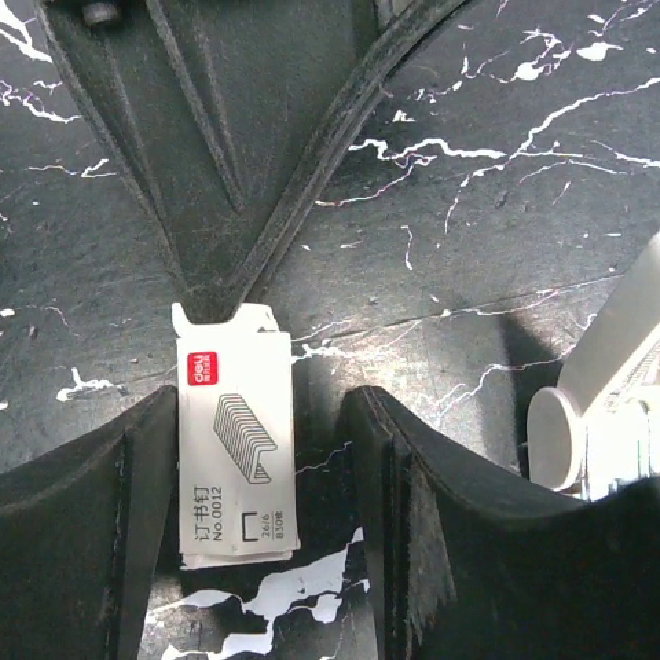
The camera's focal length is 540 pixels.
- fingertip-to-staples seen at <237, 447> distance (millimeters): 20
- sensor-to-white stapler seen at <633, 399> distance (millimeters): 132
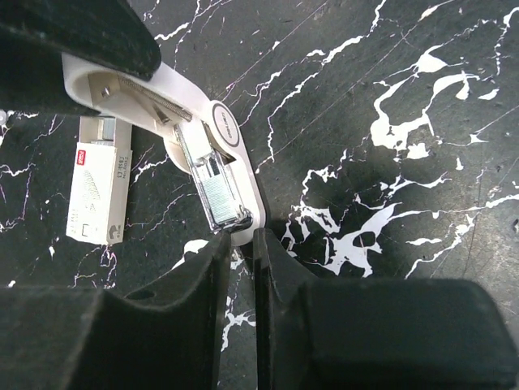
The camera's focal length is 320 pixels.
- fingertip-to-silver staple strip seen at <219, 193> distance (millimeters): 22
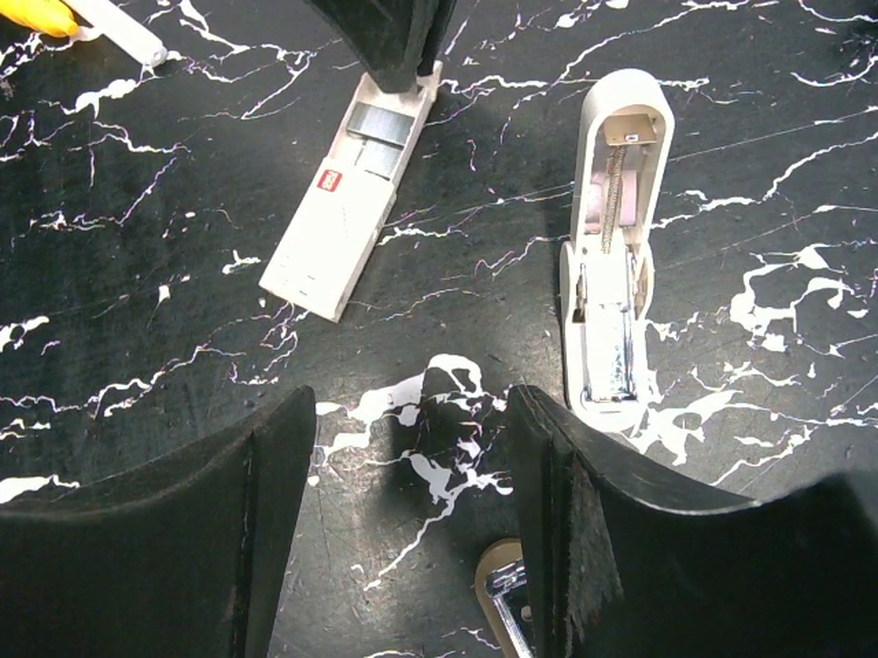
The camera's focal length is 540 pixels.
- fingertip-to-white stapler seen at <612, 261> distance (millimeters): 83
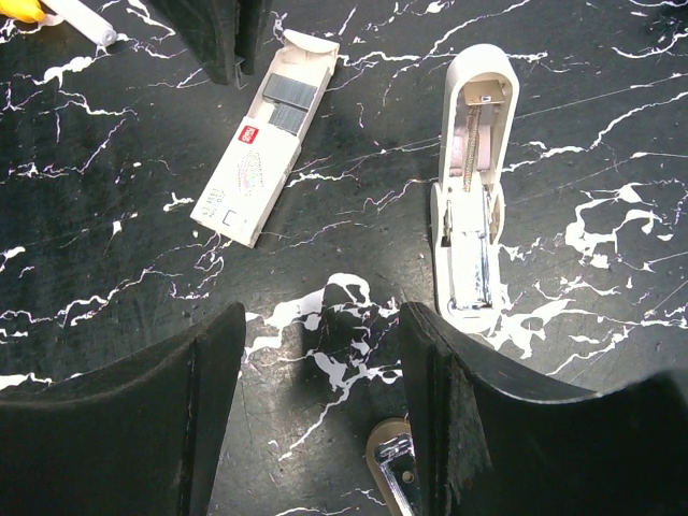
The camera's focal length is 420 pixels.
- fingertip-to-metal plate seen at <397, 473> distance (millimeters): 82
